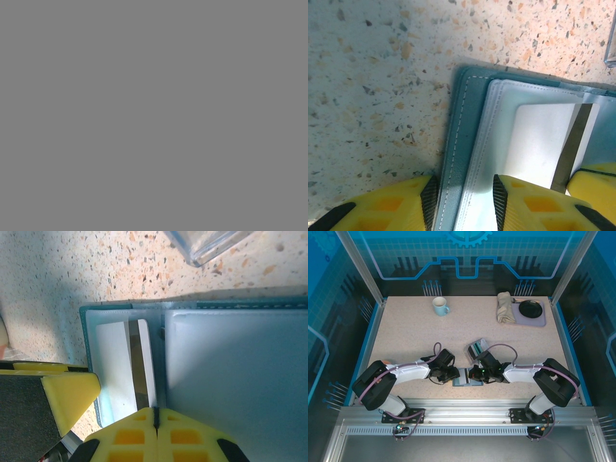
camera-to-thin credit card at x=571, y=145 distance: 11.6 centimetres.
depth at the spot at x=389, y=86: 6.6 centimetres.
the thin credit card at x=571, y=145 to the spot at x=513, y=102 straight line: 5.8 centimetres.
